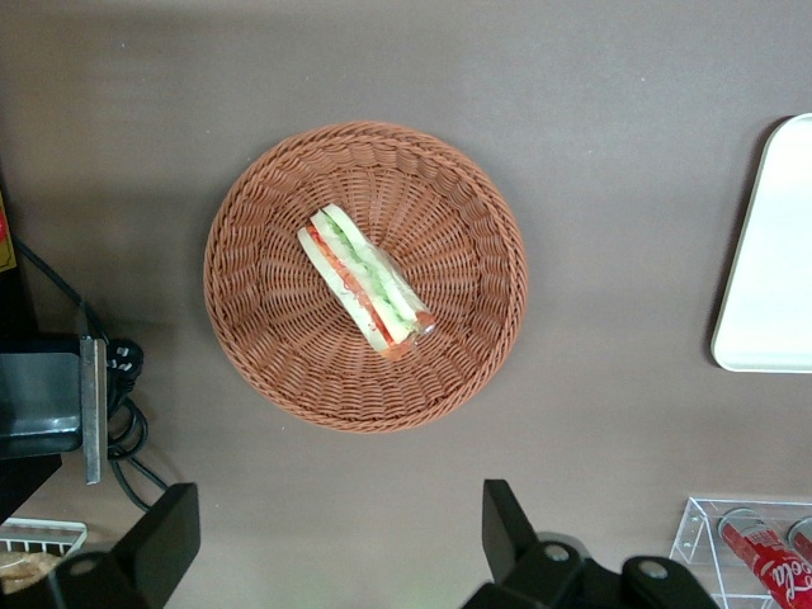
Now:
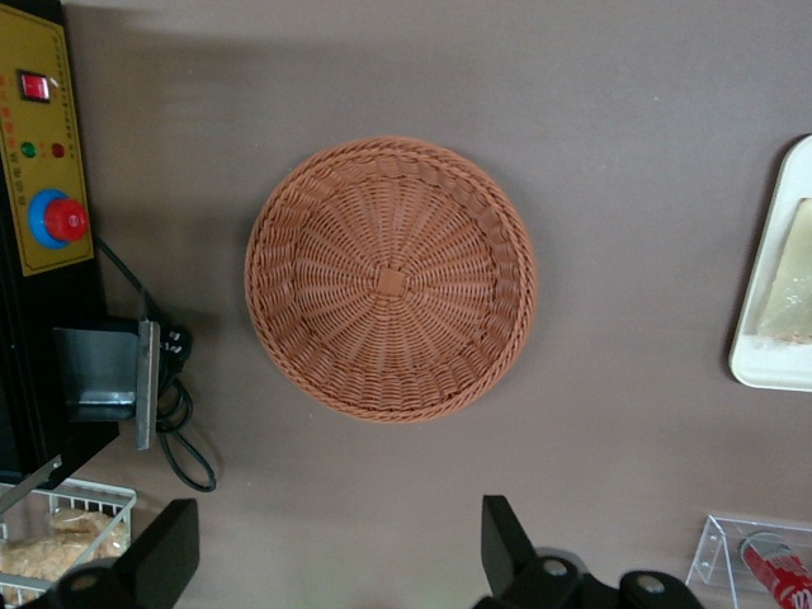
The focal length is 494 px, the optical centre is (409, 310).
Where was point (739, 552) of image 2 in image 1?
[717, 530]
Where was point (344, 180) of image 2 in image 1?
[313, 171]
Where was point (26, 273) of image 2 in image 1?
out of view
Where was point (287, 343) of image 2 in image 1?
[255, 353]
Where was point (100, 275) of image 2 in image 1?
[26, 286]
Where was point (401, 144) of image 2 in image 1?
[378, 130]
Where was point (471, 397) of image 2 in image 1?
[460, 401]
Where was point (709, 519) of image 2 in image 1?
[690, 501]
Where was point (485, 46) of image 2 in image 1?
[464, 20]
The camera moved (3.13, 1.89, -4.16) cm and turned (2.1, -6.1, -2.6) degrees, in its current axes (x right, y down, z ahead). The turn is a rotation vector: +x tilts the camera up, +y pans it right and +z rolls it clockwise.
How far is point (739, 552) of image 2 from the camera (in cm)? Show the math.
Match in image 1: (717, 530)
Lens distortion: small
Without the rotation = (717, 530) rotated by (-2.1, 6.1, 2.6) degrees = (790, 587)
Shift in x = 790 - 739 = 51 px
Pixels from centre = 790 - 409 = 381 px
Depth = (focal length * move right - pixels from centre * move ahead) / shift = (494 * 3.13 - 381 * (-4.16)) / 51 = (1546.22 - (-1584.96)) / 51 = 3131.18 / 51 = 61.4 cm
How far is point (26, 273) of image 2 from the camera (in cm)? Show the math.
Match in image 1: out of view, so can't triangulate
Depth by eye: about 45.7 cm
